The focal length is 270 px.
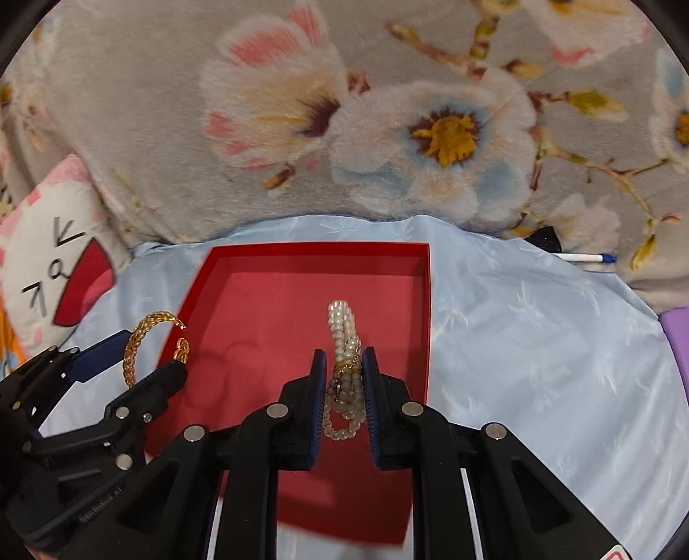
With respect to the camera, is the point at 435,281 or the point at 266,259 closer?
the point at 435,281

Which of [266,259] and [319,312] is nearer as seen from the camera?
[319,312]

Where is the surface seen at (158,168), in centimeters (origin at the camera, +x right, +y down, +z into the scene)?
(-26.8, -16.4, 30.3)

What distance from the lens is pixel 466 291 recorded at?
0.256 metres

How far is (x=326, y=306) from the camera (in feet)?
0.894

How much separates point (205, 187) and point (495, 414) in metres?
0.436

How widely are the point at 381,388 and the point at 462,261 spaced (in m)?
0.233

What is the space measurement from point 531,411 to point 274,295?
0.285 metres

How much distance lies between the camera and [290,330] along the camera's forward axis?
263 millimetres

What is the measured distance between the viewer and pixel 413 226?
1.022 feet

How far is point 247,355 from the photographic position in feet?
0.835

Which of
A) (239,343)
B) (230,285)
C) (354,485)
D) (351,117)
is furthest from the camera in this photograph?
(230,285)

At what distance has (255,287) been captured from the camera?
305 millimetres

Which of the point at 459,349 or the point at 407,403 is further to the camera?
the point at 459,349

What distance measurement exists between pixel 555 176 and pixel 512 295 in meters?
0.143

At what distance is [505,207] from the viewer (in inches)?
10.86

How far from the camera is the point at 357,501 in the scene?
160mm

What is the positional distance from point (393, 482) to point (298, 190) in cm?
32.4

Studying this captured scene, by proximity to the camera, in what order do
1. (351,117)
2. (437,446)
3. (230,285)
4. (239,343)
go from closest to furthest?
(437,446) → (351,117) → (239,343) → (230,285)

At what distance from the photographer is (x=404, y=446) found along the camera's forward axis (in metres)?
0.061

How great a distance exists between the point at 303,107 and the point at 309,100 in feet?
0.033

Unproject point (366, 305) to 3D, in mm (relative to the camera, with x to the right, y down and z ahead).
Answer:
(22, 25, 265)

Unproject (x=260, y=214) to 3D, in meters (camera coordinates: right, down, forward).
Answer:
(-0.121, -0.095, 0.374)
